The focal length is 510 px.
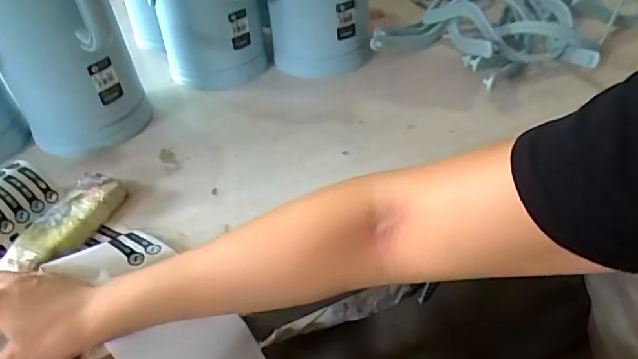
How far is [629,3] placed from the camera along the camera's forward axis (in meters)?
0.83

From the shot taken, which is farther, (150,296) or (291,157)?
(291,157)

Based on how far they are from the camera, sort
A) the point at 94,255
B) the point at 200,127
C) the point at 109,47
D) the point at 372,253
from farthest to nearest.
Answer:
the point at 200,127, the point at 109,47, the point at 94,255, the point at 372,253

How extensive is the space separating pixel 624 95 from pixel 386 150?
0.40m

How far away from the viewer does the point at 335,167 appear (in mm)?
625

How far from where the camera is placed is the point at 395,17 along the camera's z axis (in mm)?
968

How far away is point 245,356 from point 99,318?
14.6 cm

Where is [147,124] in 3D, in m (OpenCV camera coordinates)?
(-0.234, -0.075, 0.690)

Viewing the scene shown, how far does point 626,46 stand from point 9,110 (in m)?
0.88

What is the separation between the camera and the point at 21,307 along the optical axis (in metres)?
0.39

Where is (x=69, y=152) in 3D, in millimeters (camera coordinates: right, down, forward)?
(-324, -35, 656)

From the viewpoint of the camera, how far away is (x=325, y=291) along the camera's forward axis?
0.38m

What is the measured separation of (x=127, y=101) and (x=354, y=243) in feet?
1.42

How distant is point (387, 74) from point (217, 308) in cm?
48.4

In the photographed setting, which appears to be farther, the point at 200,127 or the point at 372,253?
the point at 200,127

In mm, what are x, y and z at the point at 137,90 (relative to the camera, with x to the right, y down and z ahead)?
(-239, -116, 664)

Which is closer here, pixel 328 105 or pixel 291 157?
pixel 291 157

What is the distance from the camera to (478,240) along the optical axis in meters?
0.31

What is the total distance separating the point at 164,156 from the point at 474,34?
0.56 metres

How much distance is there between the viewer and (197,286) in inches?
14.84

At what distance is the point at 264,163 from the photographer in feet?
2.08

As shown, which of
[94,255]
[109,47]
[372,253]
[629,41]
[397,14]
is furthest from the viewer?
[397,14]

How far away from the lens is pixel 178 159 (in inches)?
25.03
